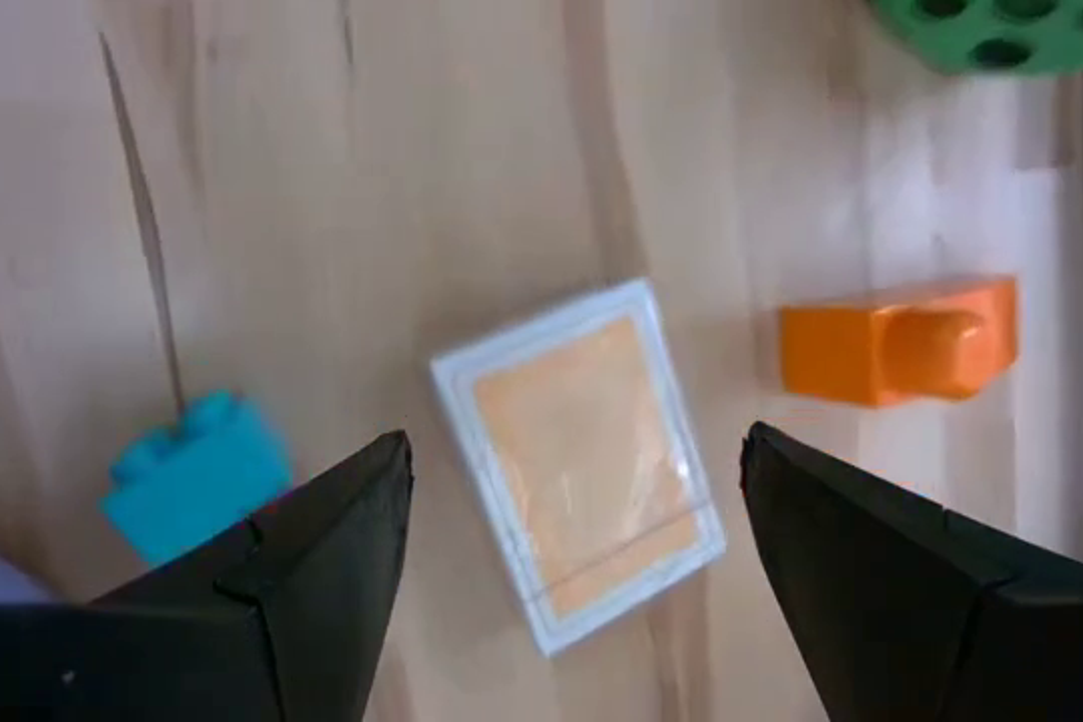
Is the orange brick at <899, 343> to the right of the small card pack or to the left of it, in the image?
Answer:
Right.
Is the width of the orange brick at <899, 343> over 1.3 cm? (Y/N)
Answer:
Y.
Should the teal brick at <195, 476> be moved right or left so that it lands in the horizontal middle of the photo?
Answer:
Right.
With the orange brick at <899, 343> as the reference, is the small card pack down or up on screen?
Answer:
Down.
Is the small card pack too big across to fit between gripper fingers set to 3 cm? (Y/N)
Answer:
Y.
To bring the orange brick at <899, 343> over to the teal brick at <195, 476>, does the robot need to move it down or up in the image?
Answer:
Down.
